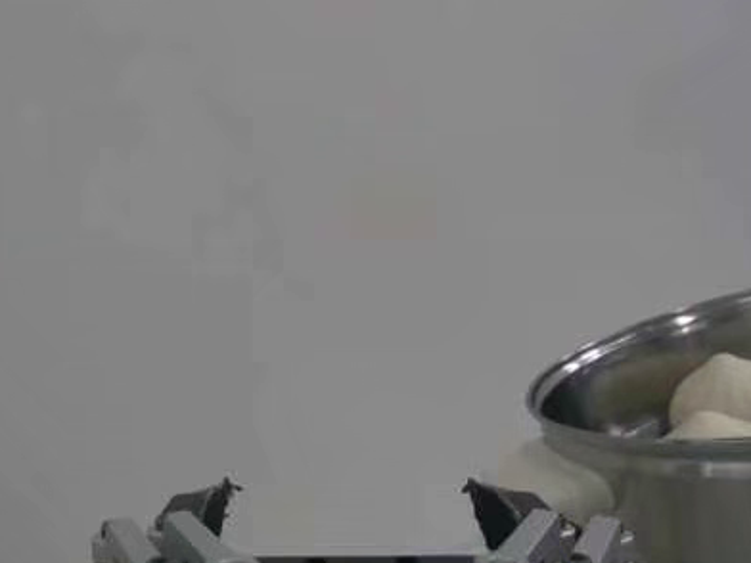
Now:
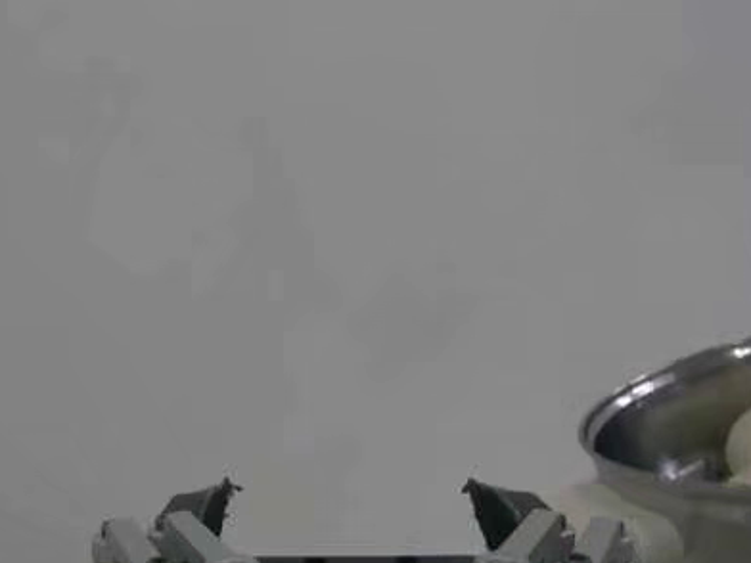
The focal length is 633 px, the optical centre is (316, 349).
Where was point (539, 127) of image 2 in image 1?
[504, 98]
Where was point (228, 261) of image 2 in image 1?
[196, 229]
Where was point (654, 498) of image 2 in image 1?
[591, 456]
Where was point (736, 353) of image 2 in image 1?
[678, 321]
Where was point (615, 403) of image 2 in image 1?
[563, 369]
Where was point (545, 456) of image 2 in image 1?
[505, 422]
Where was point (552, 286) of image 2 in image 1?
[515, 256]
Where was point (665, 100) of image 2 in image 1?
[627, 73]
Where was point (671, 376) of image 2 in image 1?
[617, 343]
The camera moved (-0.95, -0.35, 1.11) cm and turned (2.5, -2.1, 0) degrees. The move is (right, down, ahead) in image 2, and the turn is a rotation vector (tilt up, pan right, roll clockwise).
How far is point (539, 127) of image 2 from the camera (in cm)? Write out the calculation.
Match in image 1: (504, 98)
Lens distortion: small
Without the rotation = (504, 98) rotated by (-2.5, 2.1, 0) degrees = (526, 127)
Disparity in x = 526 − 539 = -13 px
Pixels from centre = 526 − 316 = 210 px
Depth = (focal length × move right − pixels from centre × move ahead) / disparity = (633 × (-0.95) − 210 × 1.11) / (-13) = (-601.35 − 233.1) / (-13) = -834.45 / (-13) = 64.2 cm
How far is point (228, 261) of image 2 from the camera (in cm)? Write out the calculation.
Match in image 1: (196, 229)
Lens distortion: small
Without the rotation = (196, 229) rotated by (-2.5, 2.1, 0) degrees = (221, 258)
Disparity in x = 221 − 228 = -7 px, too small to triangulate
Depth by eye ≈ 61.9 cm
